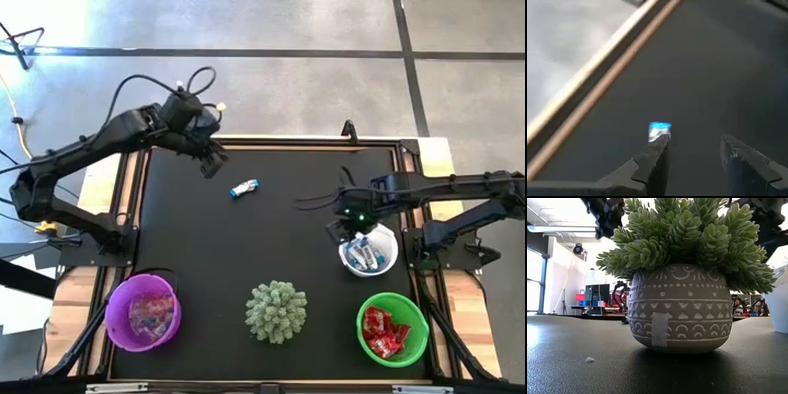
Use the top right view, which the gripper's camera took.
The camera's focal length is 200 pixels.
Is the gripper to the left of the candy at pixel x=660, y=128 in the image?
no
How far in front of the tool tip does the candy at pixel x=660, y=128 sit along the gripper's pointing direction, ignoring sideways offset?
227 millimetres
